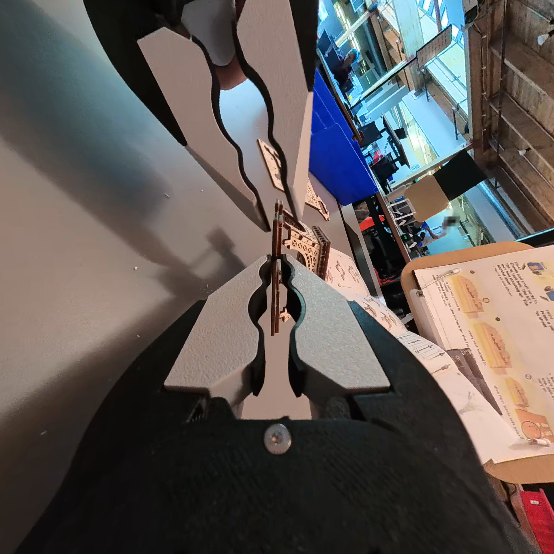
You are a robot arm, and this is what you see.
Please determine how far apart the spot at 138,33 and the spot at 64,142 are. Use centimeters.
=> 8 centimeters
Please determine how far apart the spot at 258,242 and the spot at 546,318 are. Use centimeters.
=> 47 centimeters
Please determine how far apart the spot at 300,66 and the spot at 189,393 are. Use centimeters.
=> 14 centimeters
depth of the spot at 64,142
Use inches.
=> 5 inches
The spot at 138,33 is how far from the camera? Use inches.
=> 4 inches
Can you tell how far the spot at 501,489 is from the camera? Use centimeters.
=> 112 centimeters
